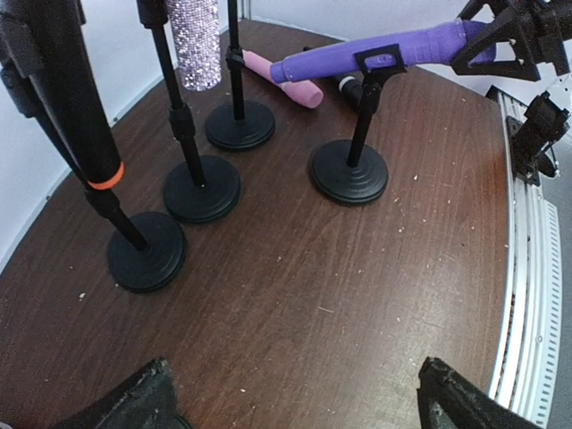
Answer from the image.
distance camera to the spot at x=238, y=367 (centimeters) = 29.8
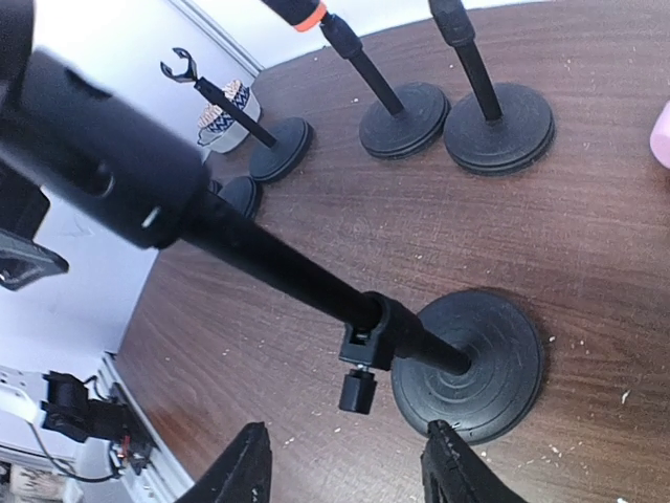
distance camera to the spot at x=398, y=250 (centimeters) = 31.3
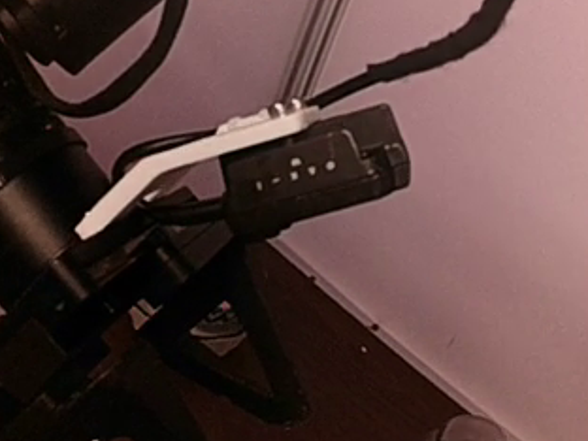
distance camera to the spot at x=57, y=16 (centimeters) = 18.5
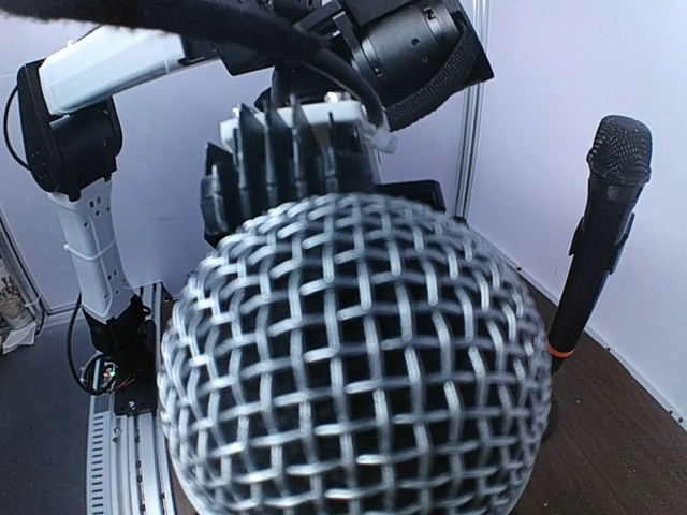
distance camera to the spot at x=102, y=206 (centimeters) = 32.5
